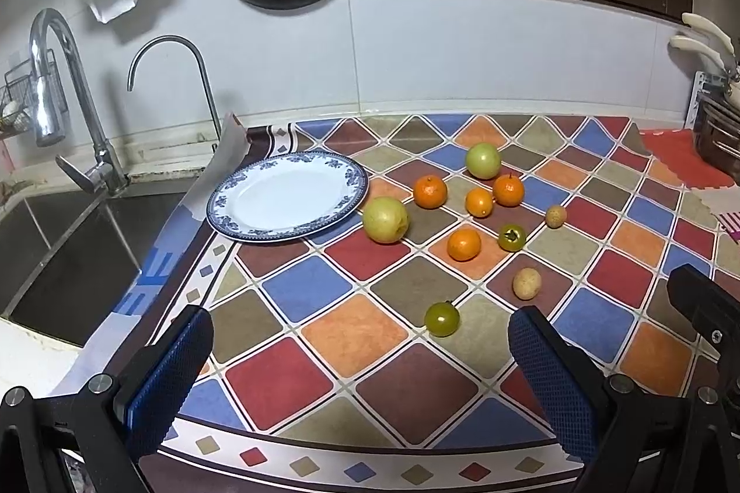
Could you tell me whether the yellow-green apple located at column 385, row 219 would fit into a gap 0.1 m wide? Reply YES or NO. YES
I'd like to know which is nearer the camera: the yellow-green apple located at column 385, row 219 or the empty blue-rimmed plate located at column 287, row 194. the yellow-green apple
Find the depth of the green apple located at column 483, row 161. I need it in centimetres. about 45.4 cm
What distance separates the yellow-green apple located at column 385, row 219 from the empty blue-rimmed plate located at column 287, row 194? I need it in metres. about 0.177 m
